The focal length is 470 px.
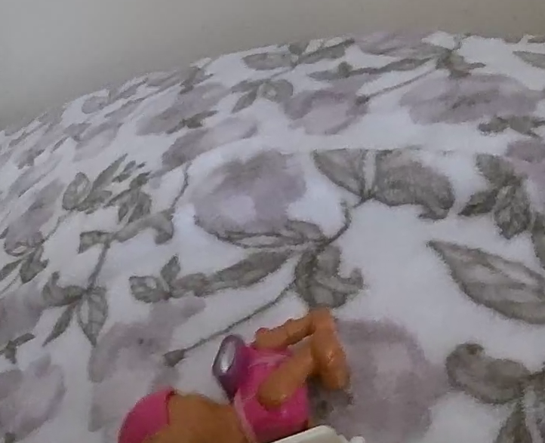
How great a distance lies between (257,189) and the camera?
0.222 meters

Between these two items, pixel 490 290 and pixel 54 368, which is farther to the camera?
pixel 54 368

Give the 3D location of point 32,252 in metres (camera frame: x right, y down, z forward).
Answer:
(-0.167, 0.010, 0.296)

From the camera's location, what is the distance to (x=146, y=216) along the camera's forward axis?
240mm

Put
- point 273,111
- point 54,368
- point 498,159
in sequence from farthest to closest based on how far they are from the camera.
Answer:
point 273,111 > point 54,368 > point 498,159

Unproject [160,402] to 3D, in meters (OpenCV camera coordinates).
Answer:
(-0.034, 0.051, 0.128)

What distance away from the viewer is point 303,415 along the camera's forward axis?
0.406ft

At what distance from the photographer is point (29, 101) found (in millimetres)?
584

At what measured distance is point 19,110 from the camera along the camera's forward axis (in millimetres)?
602

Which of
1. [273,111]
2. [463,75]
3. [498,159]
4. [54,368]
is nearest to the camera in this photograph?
[498,159]

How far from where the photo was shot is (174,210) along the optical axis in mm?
234

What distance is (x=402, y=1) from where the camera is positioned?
0.348 metres

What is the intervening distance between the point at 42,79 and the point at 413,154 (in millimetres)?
540

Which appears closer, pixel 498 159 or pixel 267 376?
pixel 267 376

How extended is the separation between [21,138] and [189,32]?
0.252 metres

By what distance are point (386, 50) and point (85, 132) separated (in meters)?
0.273

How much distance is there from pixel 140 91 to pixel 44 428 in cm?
33.3

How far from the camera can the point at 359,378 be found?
0.471 ft

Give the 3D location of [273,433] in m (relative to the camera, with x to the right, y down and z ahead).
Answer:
(0.000, 0.059, 0.121)

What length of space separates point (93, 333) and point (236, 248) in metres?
0.080

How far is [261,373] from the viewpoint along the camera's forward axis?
0.431 ft

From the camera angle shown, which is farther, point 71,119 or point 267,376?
point 71,119

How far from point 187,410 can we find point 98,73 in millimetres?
496
